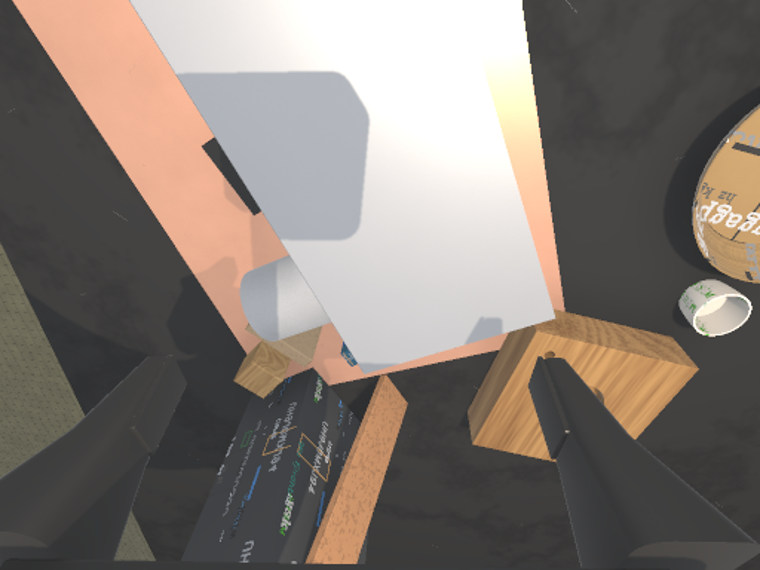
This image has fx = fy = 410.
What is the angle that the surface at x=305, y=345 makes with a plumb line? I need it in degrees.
1 deg
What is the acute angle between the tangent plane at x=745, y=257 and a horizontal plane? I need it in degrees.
53 deg
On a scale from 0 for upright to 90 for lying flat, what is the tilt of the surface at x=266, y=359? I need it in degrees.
1 deg
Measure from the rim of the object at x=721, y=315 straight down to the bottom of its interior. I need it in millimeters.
21 millimeters
